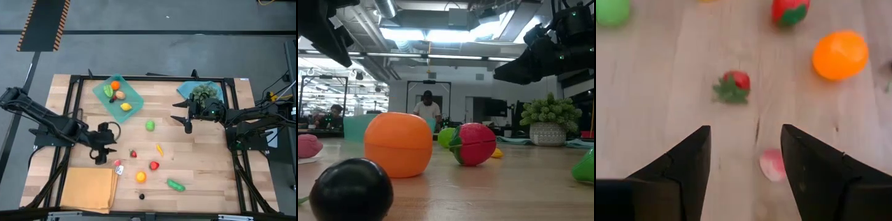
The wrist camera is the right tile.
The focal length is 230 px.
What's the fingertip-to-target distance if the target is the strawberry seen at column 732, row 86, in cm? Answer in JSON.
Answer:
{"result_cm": 11.8}
